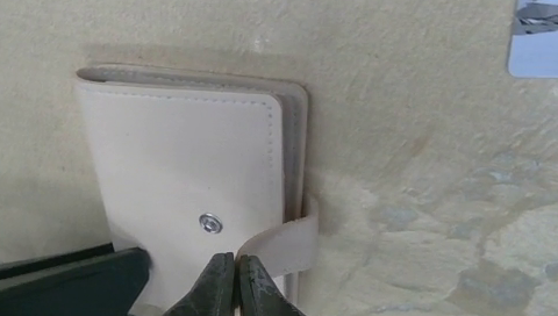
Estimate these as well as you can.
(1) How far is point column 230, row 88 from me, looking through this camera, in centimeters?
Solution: Depth: 15.5 centimeters.
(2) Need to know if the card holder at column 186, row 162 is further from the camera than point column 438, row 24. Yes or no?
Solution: yes
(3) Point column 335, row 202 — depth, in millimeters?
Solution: Approximately 180 millimeters.
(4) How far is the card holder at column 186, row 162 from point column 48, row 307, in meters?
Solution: Best guess: 0.071 meters.
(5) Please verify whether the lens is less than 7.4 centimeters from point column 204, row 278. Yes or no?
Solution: no
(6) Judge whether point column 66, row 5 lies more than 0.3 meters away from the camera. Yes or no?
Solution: no
